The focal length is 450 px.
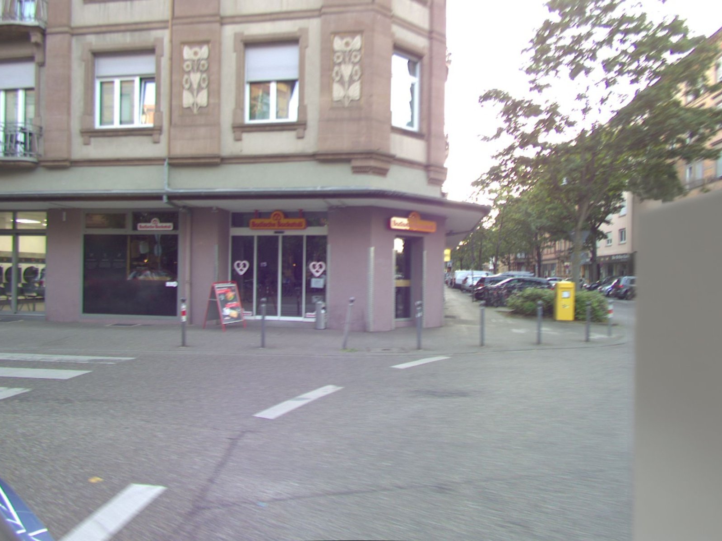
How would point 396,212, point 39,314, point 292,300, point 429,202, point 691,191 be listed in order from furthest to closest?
1. point 691,191
2. point 292,300
3. point 39,314
4. point 396,212
5. point 429,202

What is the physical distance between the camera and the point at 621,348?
9.64 meters

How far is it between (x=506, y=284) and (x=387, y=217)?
35.3 feet

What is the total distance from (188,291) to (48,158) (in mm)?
5336

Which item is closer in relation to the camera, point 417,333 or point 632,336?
point 417,333

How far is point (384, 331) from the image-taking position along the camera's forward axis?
10833mm

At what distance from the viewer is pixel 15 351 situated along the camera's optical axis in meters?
8.07

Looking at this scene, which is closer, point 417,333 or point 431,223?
point 417,333

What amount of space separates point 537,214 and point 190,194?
37.1 m

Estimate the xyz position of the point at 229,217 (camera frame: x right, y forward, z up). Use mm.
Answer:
(-3515, 11984, 1383)

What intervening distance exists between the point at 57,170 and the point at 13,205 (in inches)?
54.0

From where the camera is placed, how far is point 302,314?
13810 mm

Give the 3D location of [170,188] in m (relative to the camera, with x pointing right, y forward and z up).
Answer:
(-4.93, 11.64, 2.07)

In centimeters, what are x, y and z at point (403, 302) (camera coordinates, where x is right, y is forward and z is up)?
(114, 1226, -84)

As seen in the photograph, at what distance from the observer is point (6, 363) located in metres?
6.98

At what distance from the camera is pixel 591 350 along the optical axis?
917 centimetres

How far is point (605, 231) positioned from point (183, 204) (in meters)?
53.4

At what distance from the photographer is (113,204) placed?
1108cm

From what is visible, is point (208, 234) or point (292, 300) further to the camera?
point (292, 300)

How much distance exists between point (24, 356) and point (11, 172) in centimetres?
748

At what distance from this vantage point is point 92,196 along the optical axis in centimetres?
1058

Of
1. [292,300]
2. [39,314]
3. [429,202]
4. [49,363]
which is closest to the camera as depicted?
[49,363]

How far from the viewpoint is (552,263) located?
2967 inches
